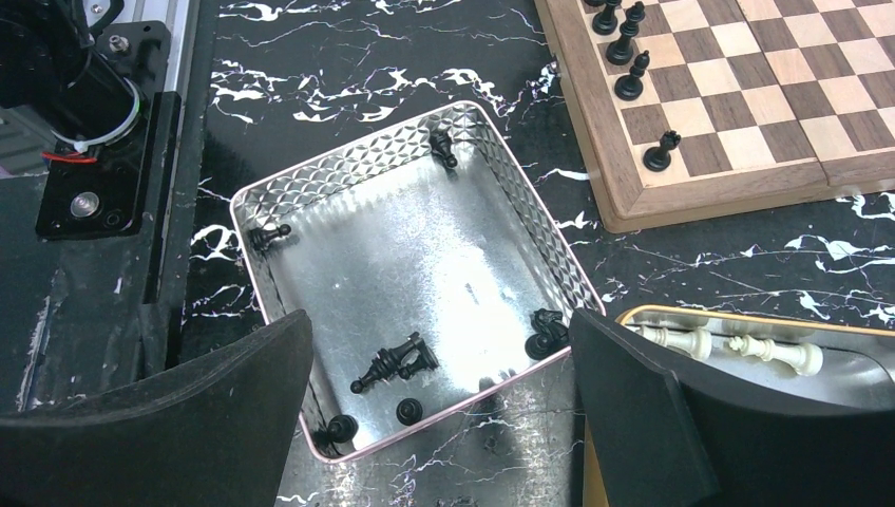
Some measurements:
distance from camera to the board at (768, 79) ... 328 mm
the board at (768, 79) L/R ... right
